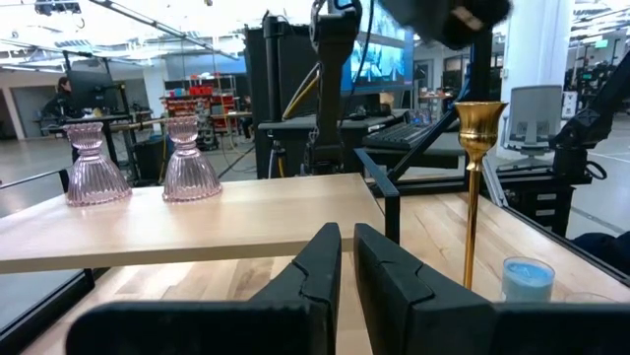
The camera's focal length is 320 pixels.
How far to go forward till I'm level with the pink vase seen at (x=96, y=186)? Something like 10.2 in.
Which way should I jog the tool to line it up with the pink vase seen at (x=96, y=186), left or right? Pretty sure it's left.
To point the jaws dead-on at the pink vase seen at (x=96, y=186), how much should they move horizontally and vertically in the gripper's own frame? The in-plane displacement from the gripper axis to the pink vase seen at (x=96, y=186) amounts to 11.0 in to the left and 3.2 in down.
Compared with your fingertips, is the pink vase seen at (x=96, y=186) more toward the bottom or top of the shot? The pink vase seen at (x=96, y=186) is closer to the top edge than the fingertips.
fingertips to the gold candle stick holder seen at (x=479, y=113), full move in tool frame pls Move the gripper 4.3 in to the right, 0.9 in up and 5.6 in forward.
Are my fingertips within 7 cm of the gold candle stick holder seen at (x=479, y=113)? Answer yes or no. no
